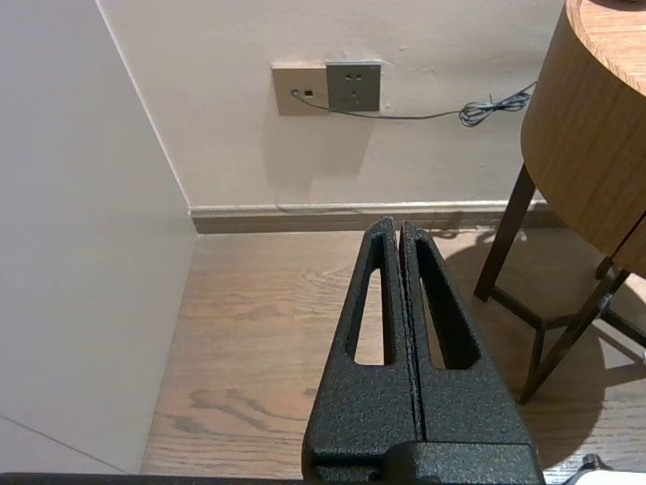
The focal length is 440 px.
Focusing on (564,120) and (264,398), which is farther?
(264,398)

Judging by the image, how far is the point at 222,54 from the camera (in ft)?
2.10

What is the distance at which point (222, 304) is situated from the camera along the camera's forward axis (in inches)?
32.46

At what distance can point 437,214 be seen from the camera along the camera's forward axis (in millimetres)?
867

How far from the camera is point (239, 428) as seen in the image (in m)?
0.68

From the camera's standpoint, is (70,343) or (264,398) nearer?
(70,343)

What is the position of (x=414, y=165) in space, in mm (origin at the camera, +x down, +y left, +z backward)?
(-141, -169, -789)

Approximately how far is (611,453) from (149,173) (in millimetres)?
832

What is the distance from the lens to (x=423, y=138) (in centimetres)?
74.2

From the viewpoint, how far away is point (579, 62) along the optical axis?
339 millimetres

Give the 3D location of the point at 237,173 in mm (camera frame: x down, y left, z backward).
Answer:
(-126, 153, -820)

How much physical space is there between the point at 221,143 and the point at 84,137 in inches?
9.66

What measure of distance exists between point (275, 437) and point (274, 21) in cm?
59.5

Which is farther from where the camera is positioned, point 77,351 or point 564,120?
point 77,351

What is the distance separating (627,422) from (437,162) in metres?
0.53

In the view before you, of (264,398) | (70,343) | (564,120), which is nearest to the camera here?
(564,120)

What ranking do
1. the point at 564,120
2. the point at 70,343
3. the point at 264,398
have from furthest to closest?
the point at 264,398 → the point at 70,343 → the point at 564,120

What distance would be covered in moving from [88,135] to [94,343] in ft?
0.84

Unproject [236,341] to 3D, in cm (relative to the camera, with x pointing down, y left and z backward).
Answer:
(17.2, 14.8, -77.5)

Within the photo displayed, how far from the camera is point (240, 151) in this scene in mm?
779

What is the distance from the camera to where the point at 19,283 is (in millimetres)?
440

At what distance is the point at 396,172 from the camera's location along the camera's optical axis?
806 mm

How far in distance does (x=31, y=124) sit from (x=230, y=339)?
1.456ft
